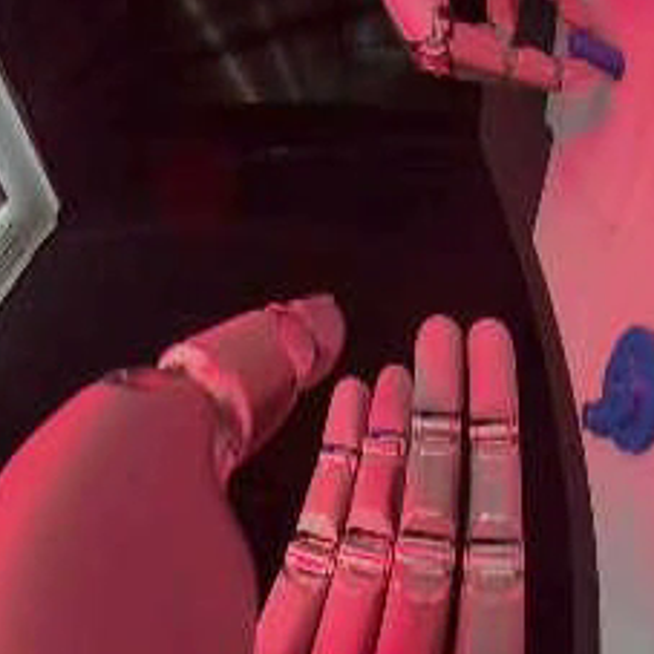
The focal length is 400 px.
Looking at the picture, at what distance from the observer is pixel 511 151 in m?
0.501

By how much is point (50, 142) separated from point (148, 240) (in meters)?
0.848

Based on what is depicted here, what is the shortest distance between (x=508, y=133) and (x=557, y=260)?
22.3 cm

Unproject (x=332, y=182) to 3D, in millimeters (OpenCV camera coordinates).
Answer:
(26, -348, 1182)

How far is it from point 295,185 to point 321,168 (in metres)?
0.101

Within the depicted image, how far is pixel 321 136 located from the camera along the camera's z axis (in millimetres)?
1329

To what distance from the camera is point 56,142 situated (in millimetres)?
1492

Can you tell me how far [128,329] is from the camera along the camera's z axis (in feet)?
3.406

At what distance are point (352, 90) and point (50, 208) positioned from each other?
1406 millimetres

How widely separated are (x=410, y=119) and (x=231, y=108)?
61.1cm

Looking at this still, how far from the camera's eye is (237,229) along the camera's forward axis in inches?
46.23

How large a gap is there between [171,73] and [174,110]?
0.388 feet

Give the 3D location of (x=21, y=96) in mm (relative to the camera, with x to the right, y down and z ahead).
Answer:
(-1306, -968, 1368)

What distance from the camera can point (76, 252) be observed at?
52.46 inches

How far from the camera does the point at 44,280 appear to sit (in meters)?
1.271

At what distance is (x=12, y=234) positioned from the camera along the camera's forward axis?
1337 mm

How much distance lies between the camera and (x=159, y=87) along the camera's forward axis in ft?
4.416

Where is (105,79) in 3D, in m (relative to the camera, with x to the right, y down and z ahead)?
(-0.827, -0.870, 1.346)
